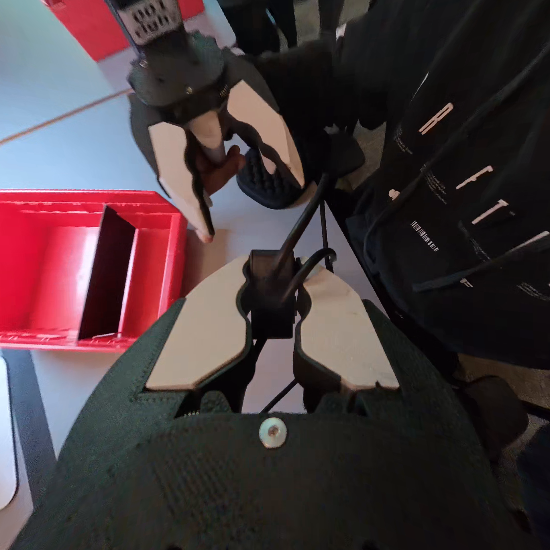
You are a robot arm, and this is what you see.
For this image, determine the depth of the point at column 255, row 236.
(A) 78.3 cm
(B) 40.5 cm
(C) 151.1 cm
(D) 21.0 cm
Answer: B
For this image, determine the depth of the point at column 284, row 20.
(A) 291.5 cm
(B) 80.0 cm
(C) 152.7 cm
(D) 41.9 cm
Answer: B
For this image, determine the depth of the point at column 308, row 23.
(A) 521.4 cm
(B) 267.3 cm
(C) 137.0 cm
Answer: C
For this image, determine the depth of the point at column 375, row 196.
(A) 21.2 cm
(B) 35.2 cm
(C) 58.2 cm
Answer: B
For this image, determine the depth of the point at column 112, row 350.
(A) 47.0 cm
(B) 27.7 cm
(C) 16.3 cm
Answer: B
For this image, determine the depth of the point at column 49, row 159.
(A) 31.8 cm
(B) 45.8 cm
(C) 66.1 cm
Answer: B
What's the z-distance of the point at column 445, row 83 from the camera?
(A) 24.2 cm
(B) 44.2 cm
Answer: A
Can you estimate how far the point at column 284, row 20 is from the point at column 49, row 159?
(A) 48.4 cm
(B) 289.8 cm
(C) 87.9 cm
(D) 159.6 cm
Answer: C
